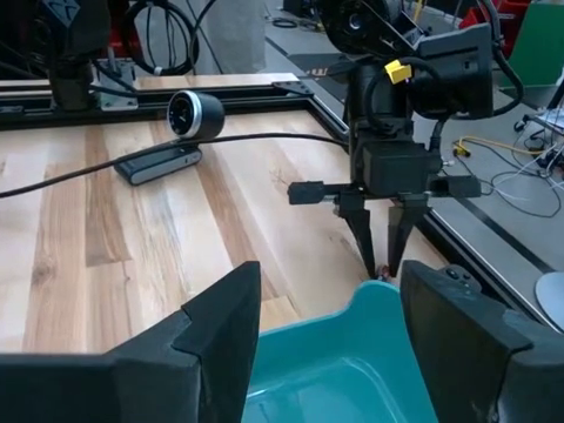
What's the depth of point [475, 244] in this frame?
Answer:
Its depth is about 188.7 centimetres.
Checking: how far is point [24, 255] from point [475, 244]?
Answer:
My estimate is 196.0 centimetres.
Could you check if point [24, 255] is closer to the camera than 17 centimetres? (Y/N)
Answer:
N
